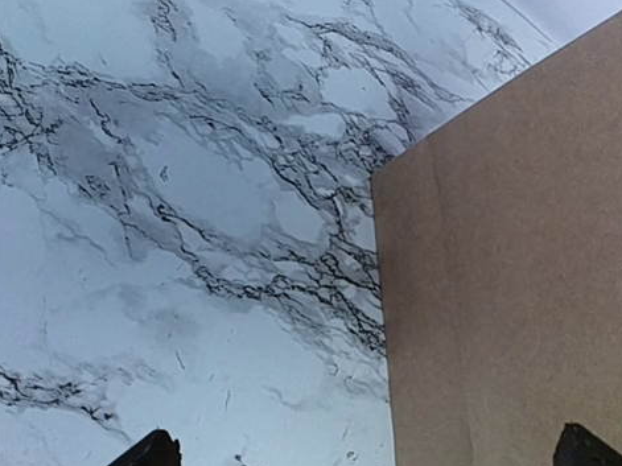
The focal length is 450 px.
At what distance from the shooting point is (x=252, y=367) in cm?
21.5

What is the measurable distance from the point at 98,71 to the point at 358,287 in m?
0.190

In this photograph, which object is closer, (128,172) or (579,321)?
(579,321)

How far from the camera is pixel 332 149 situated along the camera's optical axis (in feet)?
0.880

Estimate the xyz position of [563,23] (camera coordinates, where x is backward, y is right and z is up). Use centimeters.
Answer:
(-45.7, 31.3, 26.8)

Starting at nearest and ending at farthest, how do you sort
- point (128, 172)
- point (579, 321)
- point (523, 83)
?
1. point (579, 321)
2. point (523, 83)
3. point (128, 172)

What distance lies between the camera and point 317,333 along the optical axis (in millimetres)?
235

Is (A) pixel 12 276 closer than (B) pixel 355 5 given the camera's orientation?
Yes

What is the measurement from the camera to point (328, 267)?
0.813ft

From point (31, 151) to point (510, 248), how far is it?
227mm

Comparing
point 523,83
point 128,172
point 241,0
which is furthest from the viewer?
point 241,0

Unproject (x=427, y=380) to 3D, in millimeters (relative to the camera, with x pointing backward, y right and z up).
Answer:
(-215, 58, -76)

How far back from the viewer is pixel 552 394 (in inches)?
5.62

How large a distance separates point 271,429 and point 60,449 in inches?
4.11

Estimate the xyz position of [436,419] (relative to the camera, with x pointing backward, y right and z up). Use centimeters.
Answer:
(-20.6, 6.2, -9.5)

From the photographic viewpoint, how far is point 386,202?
0.258m

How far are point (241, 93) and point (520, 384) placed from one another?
0.211 meters

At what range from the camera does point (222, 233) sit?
8.90 inches

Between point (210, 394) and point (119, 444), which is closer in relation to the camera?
point (119, 444)

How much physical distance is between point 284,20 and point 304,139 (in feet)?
0.294

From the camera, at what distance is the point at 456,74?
343mm

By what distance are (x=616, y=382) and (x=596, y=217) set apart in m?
0.058

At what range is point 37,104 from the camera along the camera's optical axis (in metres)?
0.197
